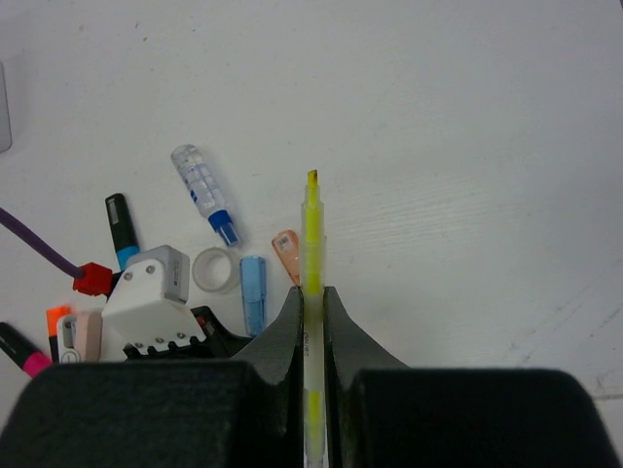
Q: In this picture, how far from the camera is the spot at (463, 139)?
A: 39.3 cm
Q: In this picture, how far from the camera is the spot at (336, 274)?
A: 40.3 cm
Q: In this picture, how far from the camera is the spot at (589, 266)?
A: 35.2 cm
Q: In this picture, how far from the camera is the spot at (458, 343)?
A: 36.8 cm
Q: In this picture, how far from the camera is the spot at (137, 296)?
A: 25.8 cm
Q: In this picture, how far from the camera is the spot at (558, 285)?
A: 35.6 cm
